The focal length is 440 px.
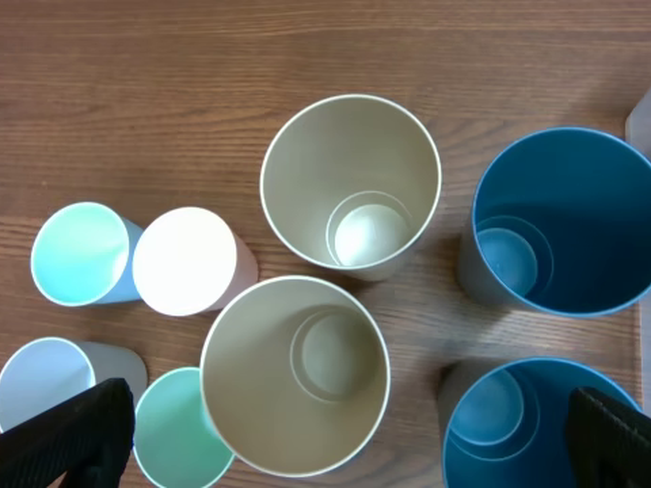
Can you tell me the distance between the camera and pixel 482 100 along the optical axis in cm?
38.5

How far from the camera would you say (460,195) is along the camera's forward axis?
372 mm

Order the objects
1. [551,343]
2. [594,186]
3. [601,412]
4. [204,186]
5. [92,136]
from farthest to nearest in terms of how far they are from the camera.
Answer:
1. [92,136]
2. [204,186]
3. [551,343]
4. [594,186]
5. [601,412]

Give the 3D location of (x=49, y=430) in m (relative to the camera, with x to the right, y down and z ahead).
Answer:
(-0.044, 0.030, 0.073)

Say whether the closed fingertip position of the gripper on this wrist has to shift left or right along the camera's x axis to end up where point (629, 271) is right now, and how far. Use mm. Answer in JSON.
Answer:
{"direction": "right", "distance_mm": 145}

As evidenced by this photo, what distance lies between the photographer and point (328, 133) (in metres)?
0.26

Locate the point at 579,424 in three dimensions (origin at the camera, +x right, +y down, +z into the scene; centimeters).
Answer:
(5.2, 3.7, 8.7)

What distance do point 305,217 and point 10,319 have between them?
0.32m

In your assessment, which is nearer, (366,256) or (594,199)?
(594,199)

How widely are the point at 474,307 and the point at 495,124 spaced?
162mm

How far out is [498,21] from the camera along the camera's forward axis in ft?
1.30

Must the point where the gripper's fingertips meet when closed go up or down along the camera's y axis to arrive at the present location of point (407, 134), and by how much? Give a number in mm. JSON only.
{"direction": "up", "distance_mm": 93}

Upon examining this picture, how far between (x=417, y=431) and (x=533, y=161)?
226 mm

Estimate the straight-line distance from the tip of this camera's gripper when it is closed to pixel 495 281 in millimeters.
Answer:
129

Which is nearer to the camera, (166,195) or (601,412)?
(601,412)

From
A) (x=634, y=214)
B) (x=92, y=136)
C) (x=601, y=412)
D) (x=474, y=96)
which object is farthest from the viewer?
(x=92, y=136)

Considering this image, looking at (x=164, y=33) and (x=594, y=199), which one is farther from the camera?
(x=164, y=33)

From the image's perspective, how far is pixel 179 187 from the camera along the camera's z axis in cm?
41.9

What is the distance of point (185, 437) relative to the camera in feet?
1.07

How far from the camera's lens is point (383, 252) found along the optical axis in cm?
37.4

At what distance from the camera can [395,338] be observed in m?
0.36

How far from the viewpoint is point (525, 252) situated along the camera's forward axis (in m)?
0.34

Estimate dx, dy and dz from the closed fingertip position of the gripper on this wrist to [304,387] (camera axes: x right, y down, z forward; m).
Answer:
(-0.022, 0.083, 0.265)

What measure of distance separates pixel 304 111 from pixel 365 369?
219 mm

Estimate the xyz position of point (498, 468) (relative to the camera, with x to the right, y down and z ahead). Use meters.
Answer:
(0.117, 0.152, 0.289)

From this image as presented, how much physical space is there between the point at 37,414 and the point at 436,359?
308 millimetres

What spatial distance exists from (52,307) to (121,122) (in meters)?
0.19
